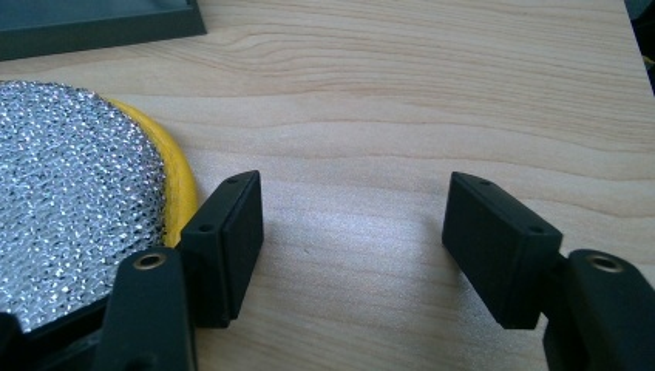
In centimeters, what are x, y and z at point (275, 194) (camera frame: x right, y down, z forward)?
(-1.8, 0.3, 11.6)

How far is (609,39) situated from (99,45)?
0.764 ft

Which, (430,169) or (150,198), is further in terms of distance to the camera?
(430,169)

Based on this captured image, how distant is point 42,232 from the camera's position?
0.259 ft

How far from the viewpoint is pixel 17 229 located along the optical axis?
0.08 metres

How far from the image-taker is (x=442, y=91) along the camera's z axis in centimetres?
13.9

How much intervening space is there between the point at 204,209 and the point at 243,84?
0.271 feet

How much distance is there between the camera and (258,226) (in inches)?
3.75

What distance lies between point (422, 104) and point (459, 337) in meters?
0.09

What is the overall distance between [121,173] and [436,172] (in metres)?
0.10

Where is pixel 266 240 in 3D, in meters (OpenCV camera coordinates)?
(-0.019, 0.018, 0.108)

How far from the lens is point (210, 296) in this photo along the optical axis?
6.6cm

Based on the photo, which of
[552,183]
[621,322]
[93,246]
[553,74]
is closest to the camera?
[621,322]

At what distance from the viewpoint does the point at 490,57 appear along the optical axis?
149 mm

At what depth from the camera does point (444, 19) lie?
16.1cm

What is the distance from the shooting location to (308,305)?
99mm

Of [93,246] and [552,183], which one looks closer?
[93,246]
